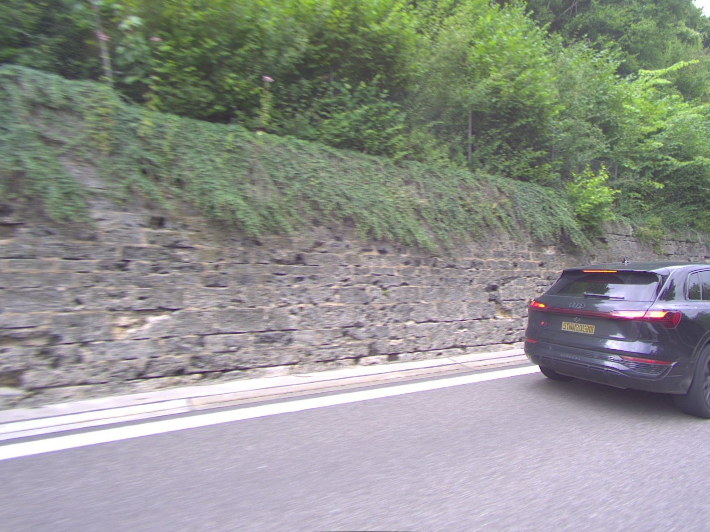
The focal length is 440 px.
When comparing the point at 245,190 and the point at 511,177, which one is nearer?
the point at 245,190

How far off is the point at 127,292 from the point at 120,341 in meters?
0.53

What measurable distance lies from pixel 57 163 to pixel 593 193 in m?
9.61

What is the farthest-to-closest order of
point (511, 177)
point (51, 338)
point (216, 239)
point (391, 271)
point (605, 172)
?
point (605, 172) > point (511, 177) > point (391, 271) > point (216, 239) > point (51, 338)

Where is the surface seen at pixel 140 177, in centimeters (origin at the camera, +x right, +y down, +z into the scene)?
(-254, -101, 528)

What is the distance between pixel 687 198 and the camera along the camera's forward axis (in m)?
13.2

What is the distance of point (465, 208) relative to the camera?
26.5 ft

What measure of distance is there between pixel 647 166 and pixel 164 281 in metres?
12.6

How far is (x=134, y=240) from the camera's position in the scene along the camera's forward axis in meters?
5.24

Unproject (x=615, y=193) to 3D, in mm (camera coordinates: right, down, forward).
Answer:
(6816, -1831, 11210)

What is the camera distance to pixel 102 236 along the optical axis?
509 centimetres

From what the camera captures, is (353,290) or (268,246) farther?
(353,290)

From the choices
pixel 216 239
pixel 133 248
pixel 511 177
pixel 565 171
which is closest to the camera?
pixel 133 248

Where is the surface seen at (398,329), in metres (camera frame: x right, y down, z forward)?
(0.67, 0.94, 6.71)

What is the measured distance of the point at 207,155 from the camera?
5.84m

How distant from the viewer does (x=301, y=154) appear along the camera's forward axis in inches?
261

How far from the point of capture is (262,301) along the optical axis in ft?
18.9

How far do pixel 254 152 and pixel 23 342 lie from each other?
3.38m

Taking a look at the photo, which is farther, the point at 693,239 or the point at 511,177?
the point at 693,239

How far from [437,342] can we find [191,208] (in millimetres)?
4183

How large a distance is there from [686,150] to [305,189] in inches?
422

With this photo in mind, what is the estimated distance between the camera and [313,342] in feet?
19.6

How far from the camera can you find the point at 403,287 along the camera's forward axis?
700 cm
